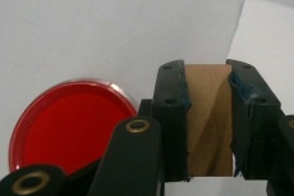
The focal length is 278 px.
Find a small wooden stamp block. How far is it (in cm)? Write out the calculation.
Position in the image: (210, 119)
Edges: (208, 64), (210, 175)
Size in pixels = sqrt((210 - 208)^2 + (175 - 64)^2) = 111 px
Actual size ≈ 3.9 cm
Distance = focal length * actual size / size in pixels = 278 * 3.9 / 111 = 9.8 cm
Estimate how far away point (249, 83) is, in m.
0.087
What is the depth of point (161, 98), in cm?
8.0
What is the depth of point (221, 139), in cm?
9.6
